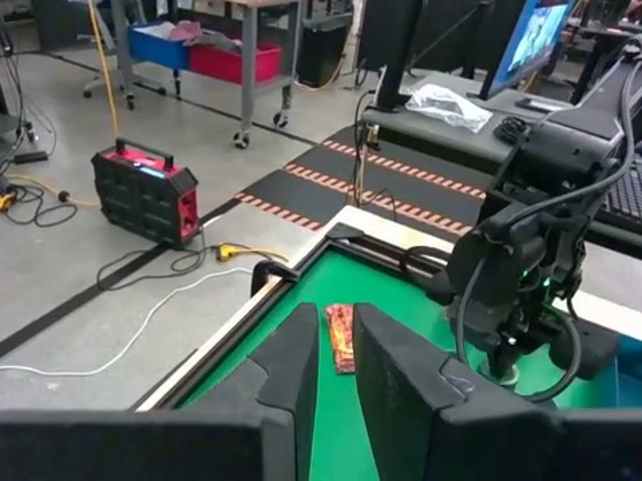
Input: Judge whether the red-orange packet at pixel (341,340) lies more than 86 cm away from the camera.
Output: no
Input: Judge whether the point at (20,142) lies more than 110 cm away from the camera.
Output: yes
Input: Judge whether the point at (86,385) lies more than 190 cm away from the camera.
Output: no
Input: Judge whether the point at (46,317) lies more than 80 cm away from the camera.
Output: yes
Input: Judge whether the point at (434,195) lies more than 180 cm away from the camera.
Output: yes
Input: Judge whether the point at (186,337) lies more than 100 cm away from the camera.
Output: yes
